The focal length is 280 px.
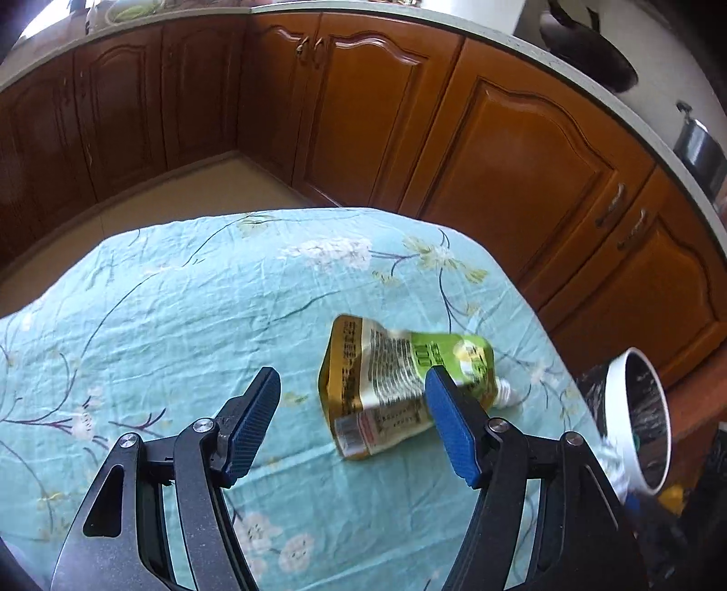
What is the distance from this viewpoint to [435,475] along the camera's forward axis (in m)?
0.138

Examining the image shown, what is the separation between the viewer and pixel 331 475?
0.129 metres

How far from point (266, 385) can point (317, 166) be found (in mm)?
890

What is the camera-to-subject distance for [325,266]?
217 millimetres

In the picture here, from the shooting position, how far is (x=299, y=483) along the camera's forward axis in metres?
0.123

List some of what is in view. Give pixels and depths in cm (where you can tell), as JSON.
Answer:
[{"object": "teal flowered tablecloth", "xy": [182, 318], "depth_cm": 16.2}, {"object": "white bin", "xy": [611, 409]}]

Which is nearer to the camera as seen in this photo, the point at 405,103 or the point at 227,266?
the point at 227,266

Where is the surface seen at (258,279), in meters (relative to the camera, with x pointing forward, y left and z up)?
(0.196, 0.066, 0.013)

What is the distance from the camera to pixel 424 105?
512 millimetres

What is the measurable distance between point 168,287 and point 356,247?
0.514 feet

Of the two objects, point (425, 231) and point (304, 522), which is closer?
point (304, 522)

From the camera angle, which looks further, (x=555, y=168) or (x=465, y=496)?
(x=555, y=168)

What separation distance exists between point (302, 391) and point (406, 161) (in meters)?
0.641

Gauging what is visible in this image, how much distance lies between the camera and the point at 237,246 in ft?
0.861

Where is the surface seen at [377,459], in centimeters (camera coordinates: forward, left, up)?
(13.9, -1.5, -9.1)

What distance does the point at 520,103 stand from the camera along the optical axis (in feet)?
1.208

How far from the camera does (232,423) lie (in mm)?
75

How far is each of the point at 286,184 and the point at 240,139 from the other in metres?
0.388
